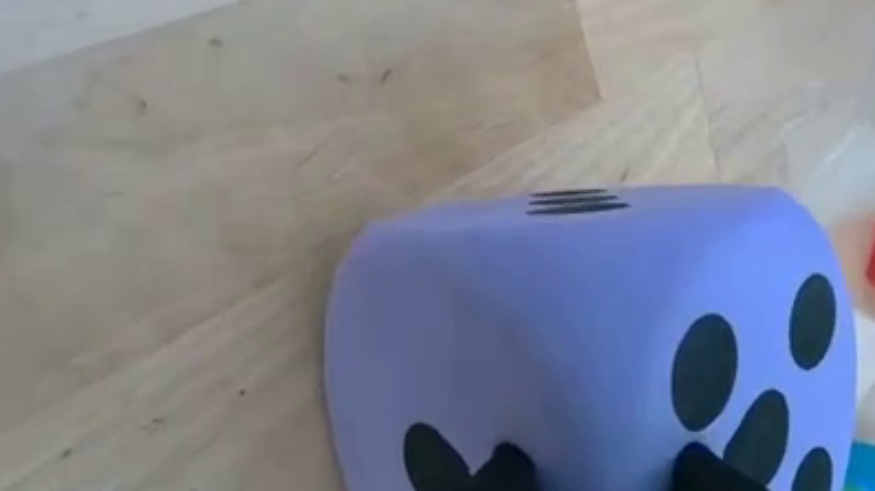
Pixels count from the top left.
For the purple die located at x=600, y=324 to come early in a sideways sweep across the picture, which side should the sweep start on, left or right?
Answer:
right
Would turning the camera to the left make the purple die located at x=600, y=324 drift toward the edge of the frame?
Answer:
yes
